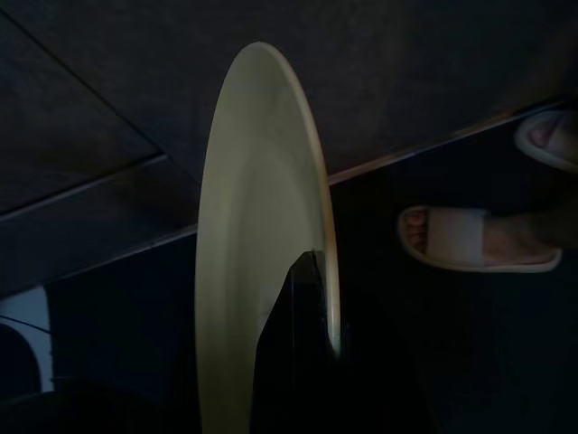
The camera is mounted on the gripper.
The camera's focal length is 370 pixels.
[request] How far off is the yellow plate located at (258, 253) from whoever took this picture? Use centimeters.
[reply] 18.5 cm
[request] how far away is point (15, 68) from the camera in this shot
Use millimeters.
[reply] 268 mm
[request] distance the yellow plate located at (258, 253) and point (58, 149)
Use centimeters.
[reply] 28.9 cm
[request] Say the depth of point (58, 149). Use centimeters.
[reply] 36.0 cm
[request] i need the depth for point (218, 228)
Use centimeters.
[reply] 22.3 cm
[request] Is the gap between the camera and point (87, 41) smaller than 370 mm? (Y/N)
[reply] Y
